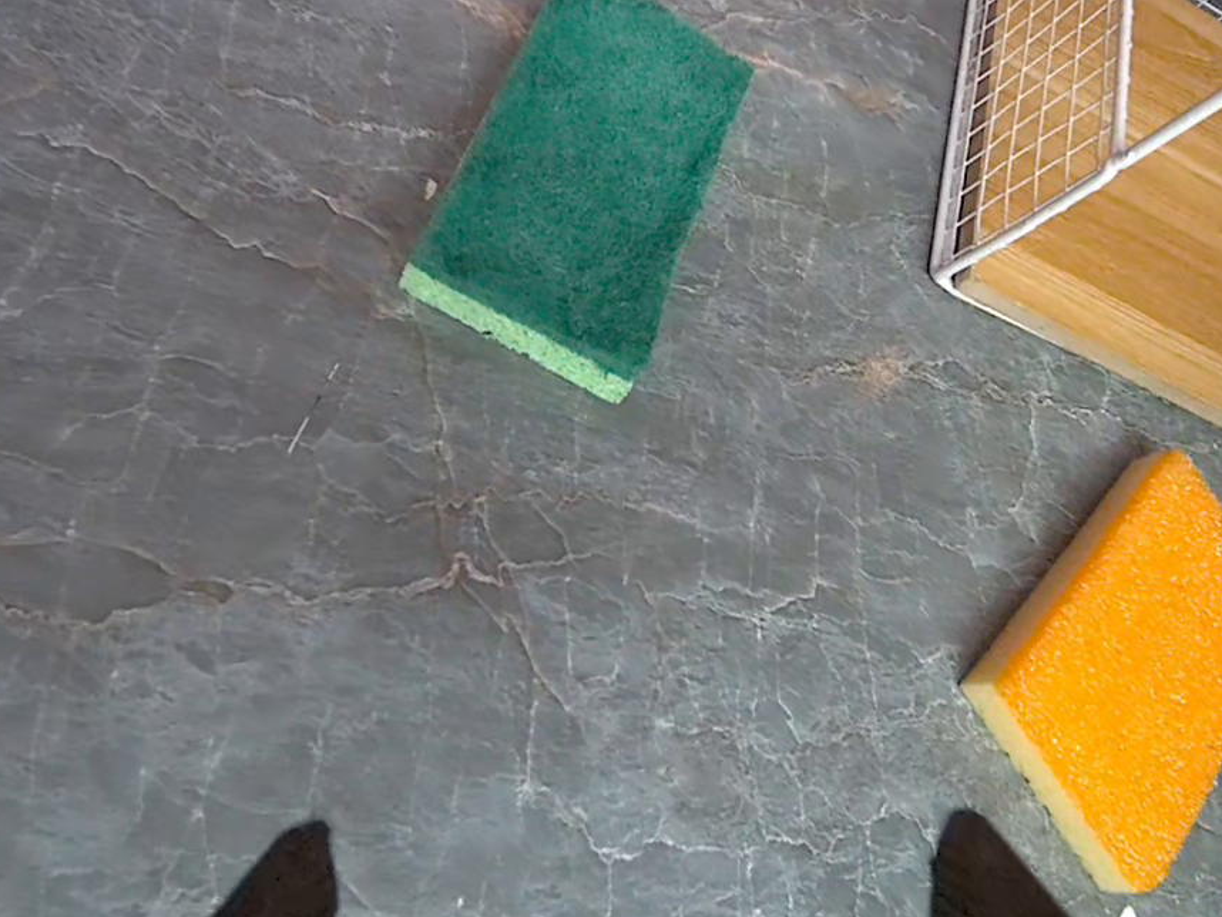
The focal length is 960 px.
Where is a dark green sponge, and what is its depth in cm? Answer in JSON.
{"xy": [573, 201], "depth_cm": 27.3}
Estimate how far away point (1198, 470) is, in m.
0.360
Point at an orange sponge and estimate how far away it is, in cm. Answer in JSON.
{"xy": [1114, 688], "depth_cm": 28.6}
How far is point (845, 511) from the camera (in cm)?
29.6
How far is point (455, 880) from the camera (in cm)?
22.5
